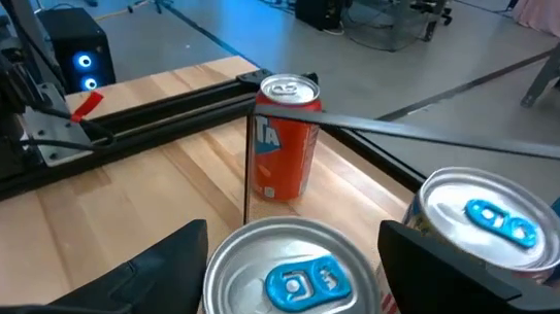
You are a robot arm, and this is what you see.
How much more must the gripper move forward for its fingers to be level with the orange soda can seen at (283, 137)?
205 mm
